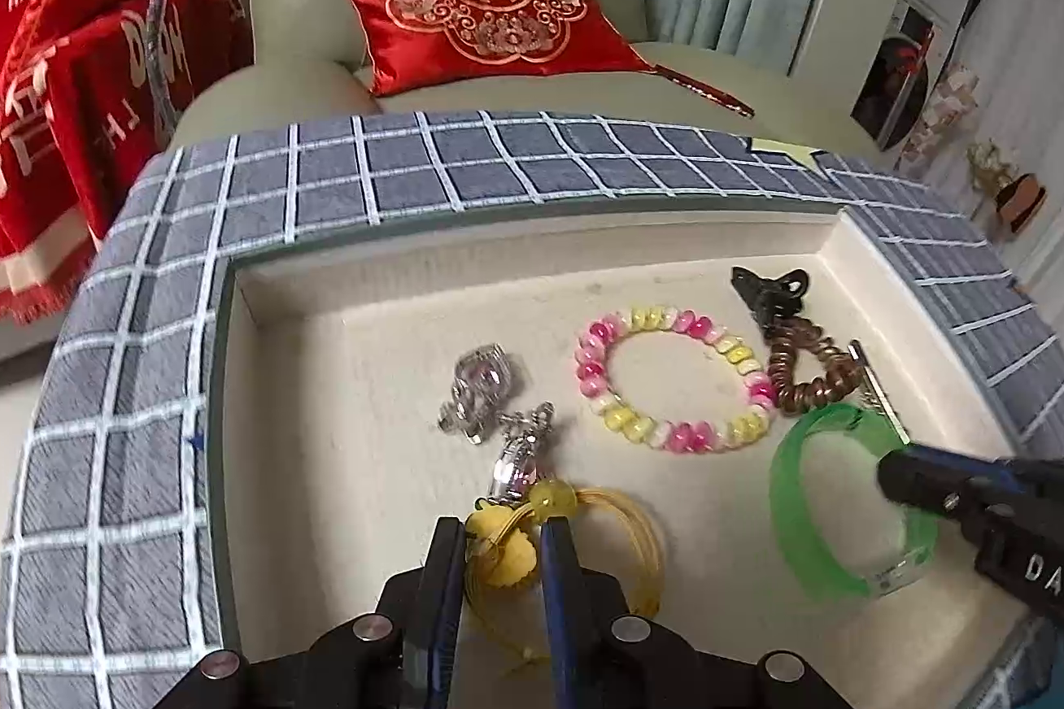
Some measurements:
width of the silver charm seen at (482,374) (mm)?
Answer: 16 mm
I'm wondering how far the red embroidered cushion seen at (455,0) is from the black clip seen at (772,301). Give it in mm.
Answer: 637 mm
